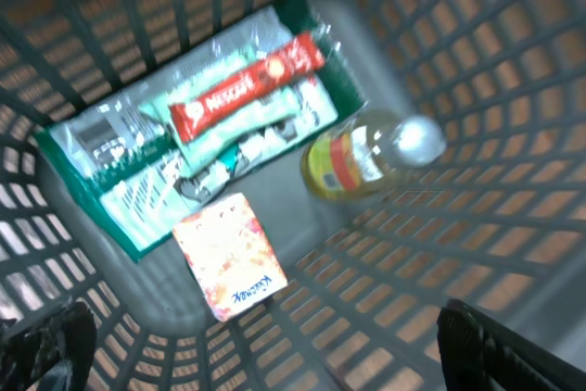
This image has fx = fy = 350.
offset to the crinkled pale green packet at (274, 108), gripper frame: 1 cm right; 0 cm up; 25 cm forward
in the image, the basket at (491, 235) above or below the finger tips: above
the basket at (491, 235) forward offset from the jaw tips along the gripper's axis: 11 cm
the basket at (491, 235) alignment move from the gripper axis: 13 cm right; 4 cm down
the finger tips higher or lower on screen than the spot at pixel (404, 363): higher
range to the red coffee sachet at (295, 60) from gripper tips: 27 cm
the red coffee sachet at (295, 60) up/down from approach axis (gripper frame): 4 cm up
